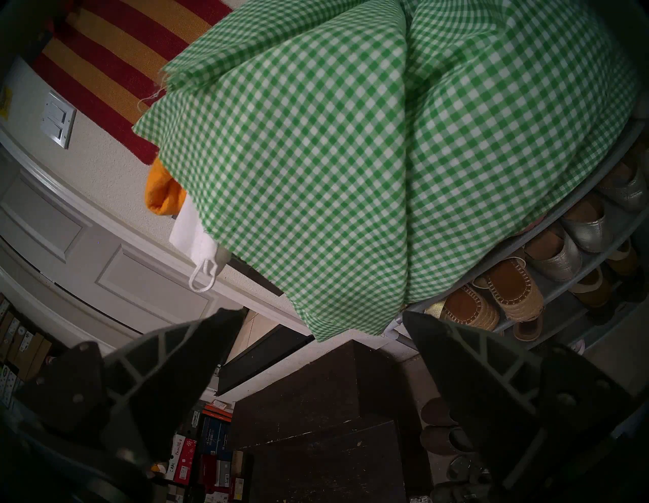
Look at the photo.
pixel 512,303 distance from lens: 12.9 inches
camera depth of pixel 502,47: 3.0 inches
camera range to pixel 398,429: 30.1 inches
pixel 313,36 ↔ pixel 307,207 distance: 3.2 inches
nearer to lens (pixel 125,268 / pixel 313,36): pixel 313,36
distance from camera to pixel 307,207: 5.3 inches
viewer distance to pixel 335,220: 5.4 inches
